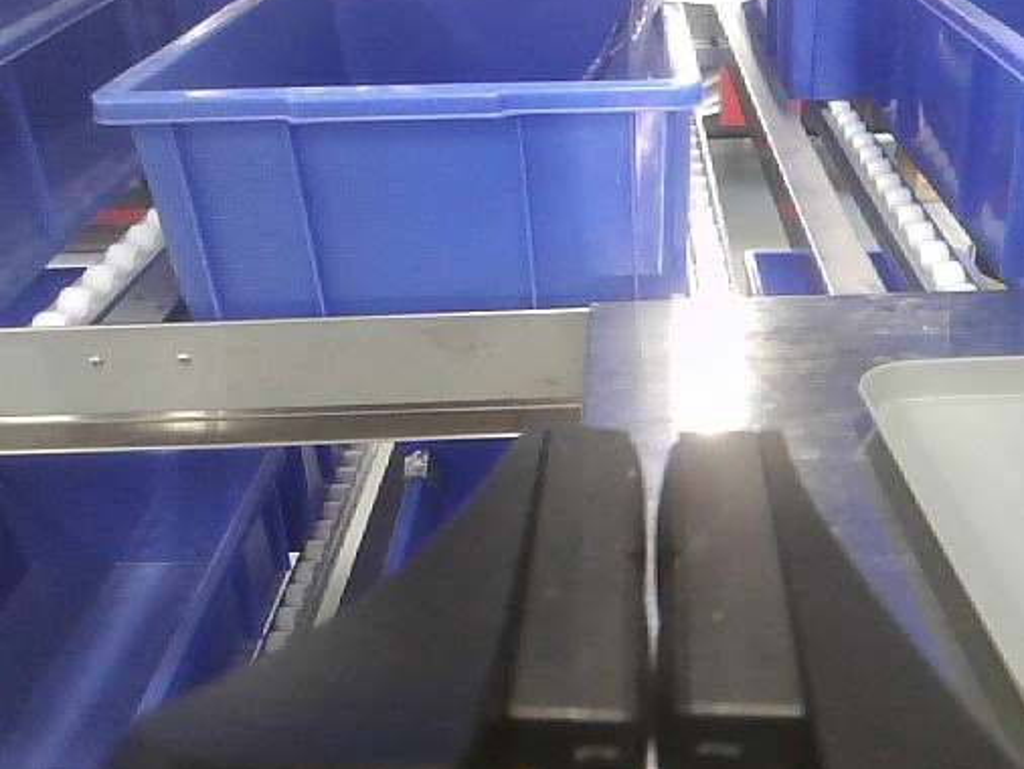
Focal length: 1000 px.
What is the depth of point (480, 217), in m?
0.612
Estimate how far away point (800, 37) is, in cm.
105.4
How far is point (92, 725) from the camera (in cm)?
97.9
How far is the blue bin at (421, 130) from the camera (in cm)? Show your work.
Actual size ~ 31.9 cm
Endpoints: (135, 140), (688, 121)
Apparent size = sqrt((688 - 135)**2 + (140 - 121)**2) = 553 px
Distance from the camera = focal length * actual size / apparent size = 1000 * 31.9 / 553 = 57.7 cm
